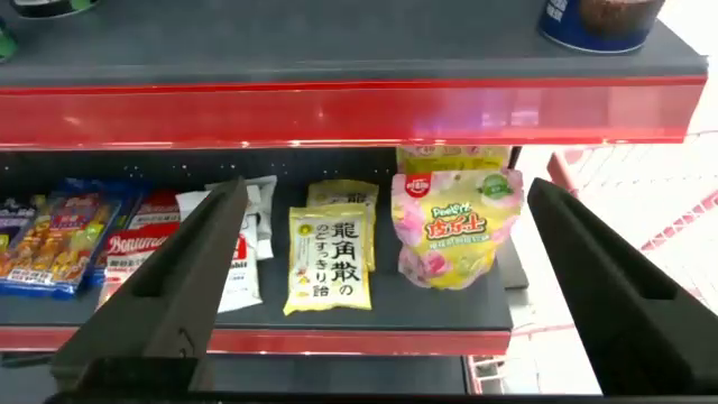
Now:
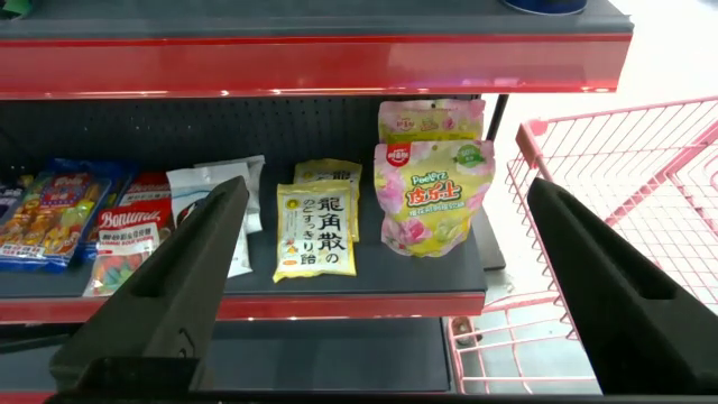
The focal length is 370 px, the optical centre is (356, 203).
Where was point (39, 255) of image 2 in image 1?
[47, 281]
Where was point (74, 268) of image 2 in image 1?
[81, 295]
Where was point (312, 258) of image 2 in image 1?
[325, 290]
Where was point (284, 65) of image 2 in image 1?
[289, 114]
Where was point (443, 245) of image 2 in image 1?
[465, 278]
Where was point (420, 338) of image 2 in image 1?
[438, 364]
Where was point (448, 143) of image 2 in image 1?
[472, 172]
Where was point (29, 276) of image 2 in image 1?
[37, 303]
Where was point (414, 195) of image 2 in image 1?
[434, 228]
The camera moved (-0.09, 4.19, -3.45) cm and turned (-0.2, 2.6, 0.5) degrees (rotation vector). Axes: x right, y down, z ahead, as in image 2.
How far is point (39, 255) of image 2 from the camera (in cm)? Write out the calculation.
Match in image 1: (47, 281)
Lens distortion: small
Without the rotation = (47, 281) rotated by (0.2, -2.6, -0.5) degrees = (18, 286)
Shift in y = 286 - 255 = 31 px
Pixels from centre = 286 - 203 = 83 px
Depth = (focal length * move down - pixels from centre * move ahead) / shift = (370 * 4.19 - 83 * (-3.45)) / 31 = (1550.3 - (-286.35)) / 31 = 1836.65 / 31 = 59.2 cm
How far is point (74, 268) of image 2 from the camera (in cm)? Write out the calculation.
Match in image 1: (81, 295)
Lens distortion: small
Without the rotation = (81, 295) rotated by (0.2, -2.6, -0.5) degrees = (55, 299)
Shift in y = 299 - 268 = 31 px
Pixels from centre = 299 - 203 = 96 px
Depth = (focal length * move down - pixels from centre * move ahead) / shift = (370 * 4.19 - 96 * (-3.45)) / 31 = (1550.3 - (-331.2)) / 31 = 1881.5 / 31 = 60.7 cm
